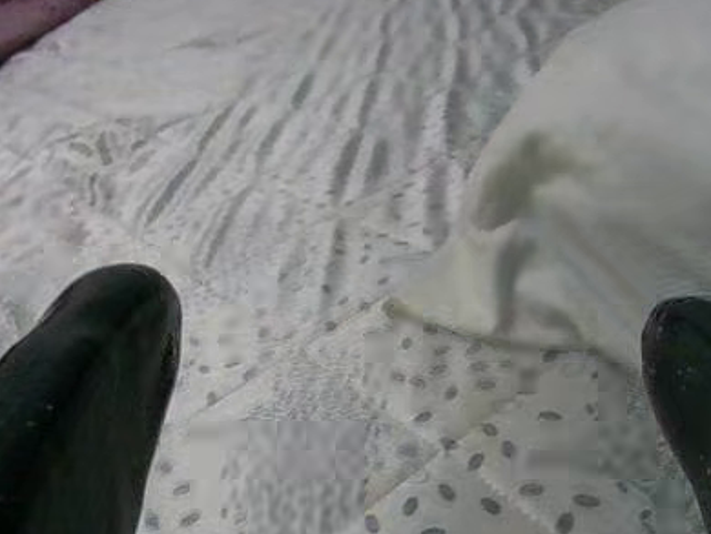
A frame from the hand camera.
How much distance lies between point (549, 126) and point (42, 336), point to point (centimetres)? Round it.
25

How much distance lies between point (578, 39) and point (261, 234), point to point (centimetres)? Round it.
24

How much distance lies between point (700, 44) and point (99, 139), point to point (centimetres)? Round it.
60

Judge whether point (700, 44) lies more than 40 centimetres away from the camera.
No.

